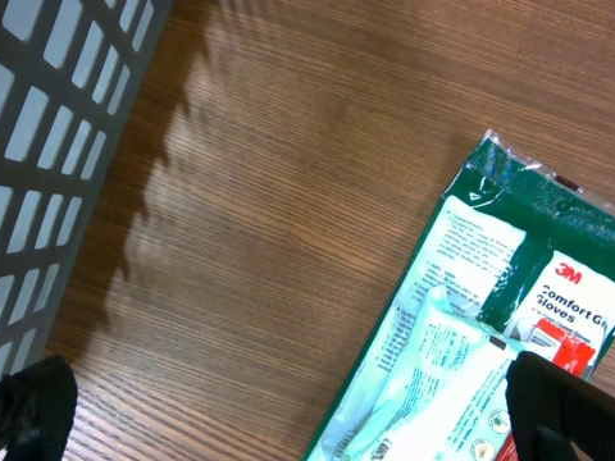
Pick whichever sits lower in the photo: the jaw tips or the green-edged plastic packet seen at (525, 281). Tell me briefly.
In the photo, the jaw tips appear lower than the green-edged plastic packet seen at (525, 281).
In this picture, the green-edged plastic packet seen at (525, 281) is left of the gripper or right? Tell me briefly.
Right, as far as I can tell.
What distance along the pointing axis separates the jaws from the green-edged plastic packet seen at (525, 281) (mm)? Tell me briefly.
144 mm from the fingertips.
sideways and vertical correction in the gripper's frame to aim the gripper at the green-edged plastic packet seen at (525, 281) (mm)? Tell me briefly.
Move 144 mm right and 67 mm down.
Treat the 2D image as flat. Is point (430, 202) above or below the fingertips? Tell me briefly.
Point (430, 202) appears above the fingertips in the 2D image.
